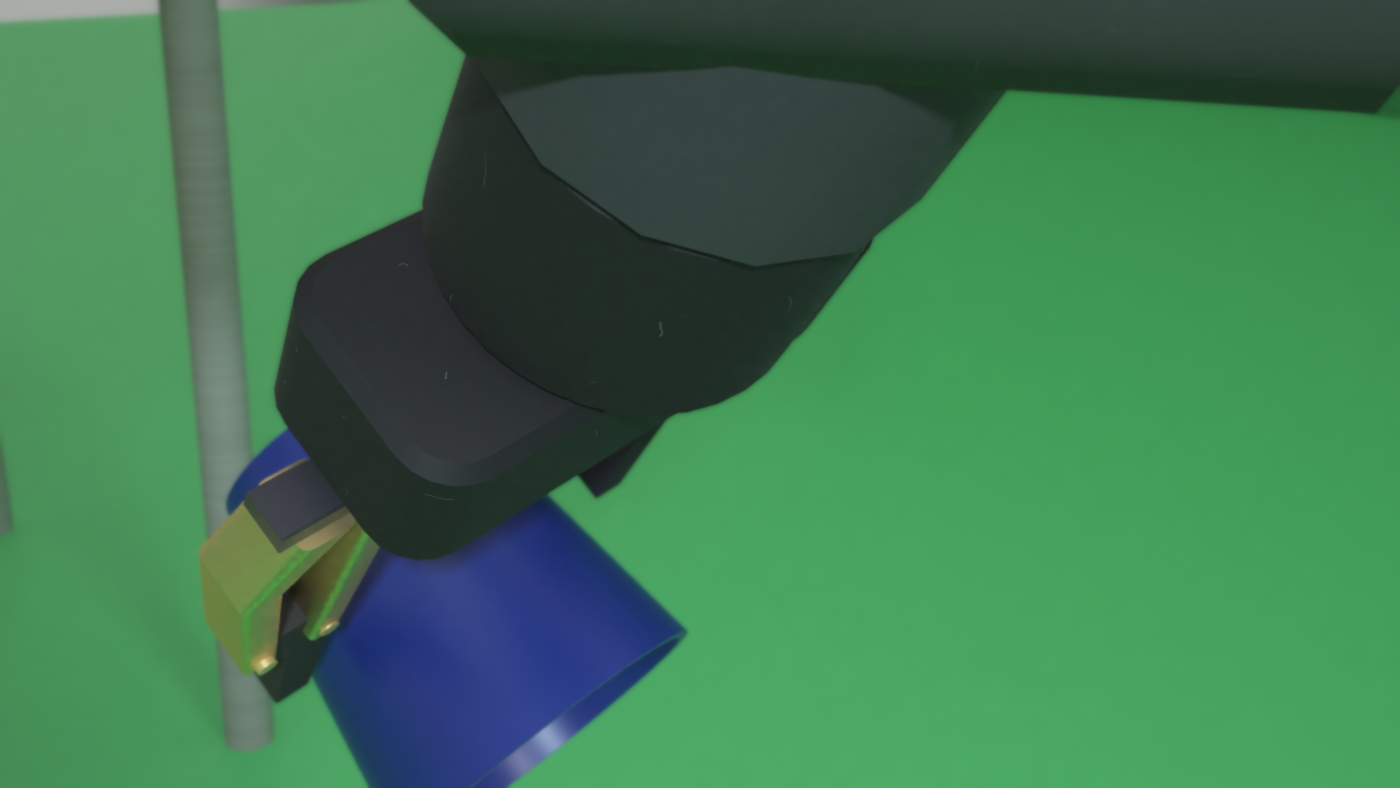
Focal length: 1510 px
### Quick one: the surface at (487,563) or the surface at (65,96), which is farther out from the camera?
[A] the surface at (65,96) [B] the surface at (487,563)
[A]

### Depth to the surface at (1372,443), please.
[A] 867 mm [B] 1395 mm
[B]

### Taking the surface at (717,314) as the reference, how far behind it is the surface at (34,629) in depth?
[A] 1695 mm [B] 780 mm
[B]

